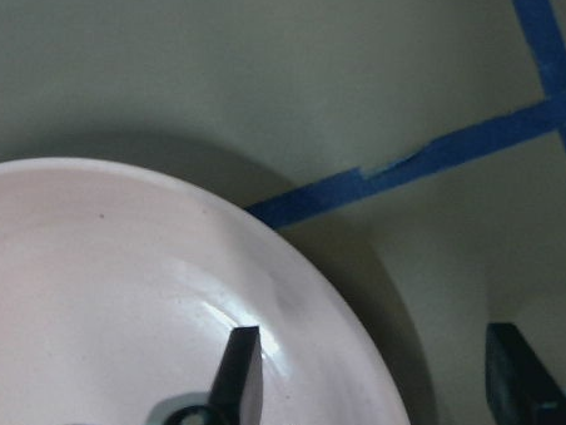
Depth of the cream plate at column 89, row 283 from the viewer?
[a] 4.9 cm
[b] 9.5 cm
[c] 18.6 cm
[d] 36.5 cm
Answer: [c] 18.6 cm
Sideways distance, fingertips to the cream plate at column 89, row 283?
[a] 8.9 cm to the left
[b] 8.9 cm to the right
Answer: [a] 8.9 cm to the left
